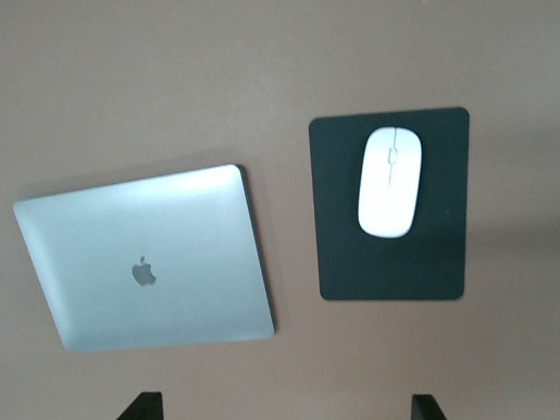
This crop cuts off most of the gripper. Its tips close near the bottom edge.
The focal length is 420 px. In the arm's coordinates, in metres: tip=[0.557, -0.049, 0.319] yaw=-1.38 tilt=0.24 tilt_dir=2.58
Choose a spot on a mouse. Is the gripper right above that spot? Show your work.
Mouse: pixel (390, 174)
Going straight down, the gripper lands at: (350, 236)
Offset right in the picture ≈ 0.042 m
Offset up in the picture ≈ 0.070 m
Picture right, in the arm's axes = (cos(yaw), sin(yaw)) = (cos(-1.38), sin(-1.38)) = (0.190, -0.982)
Picture up, in the arm's axes = (-sin(yaw), cos(yaw)) = (0.982, 0.190)
Move = offset right × picture right + offset up × picture up = 0.042 × (0.190, -0.982) + 0.070 × (0.982, 0.190) = (0.077, -0.028) m
Target = tip + move = (0.557, -0.049) + (0.077, -0.028) = (0.634, -0.077) m
Distance to move = √(0.077² + (-0.028)²) = 0.082 m
Lined up (within 0.02 m)? 0.082 ≥ 0.02, so no
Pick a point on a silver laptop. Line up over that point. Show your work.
Silver laptop: pixel (147, 262)
Going straight down, the gripper lands at: (350, 236)
Offset right in the picture ≈ -0.249 m
Offset up in the picture ≈ -0.034 m
Picture right, in the arm's axes = (cos(yaw), sin(yaw)) = (cos(-1.38), sin(-1.38)) = (0.190, -0.982)
Picture up, in the arm's axes = (-sin(yaw), cos(yaw)) = (0.982, 0.190)
Move = offset right × picture right + offset up × picture up = -0.249 × (0.190, -0.982) + (-0.034) × (0.982, 0.190) = (-0.081, 0.238) m
Target = tip + move = (0.557, -0.049) + (-0.081, 0.238) = (0.476, 0.189) m
Distance to move = √((-0.081)² + 0.238²) = 0.251 m
Lined up before the move (within 0.02 m)? 0.251 ≥ 0.02, so no
